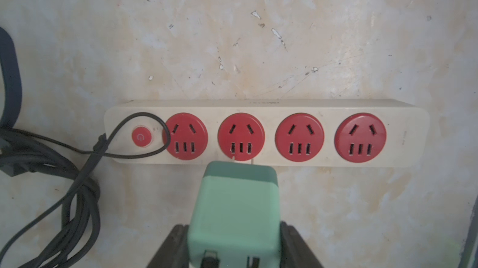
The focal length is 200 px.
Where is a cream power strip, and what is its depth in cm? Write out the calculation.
Location: (403, 136)
Edge pixels: (105, 131), (427, 133)
Size in pixels = √((427 - 105)² + (133 - 131)²) = 322 px
Actual size ≈ 24.8 cm
Depth = focal length · actual size / size in pixels = 200 · 24.8 / 322 = 15.4 cm
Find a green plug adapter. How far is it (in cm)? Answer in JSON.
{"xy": [234, 206], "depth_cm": 9.0}
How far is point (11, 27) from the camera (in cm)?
17.7
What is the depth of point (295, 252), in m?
0.073
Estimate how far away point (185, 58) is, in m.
0.175
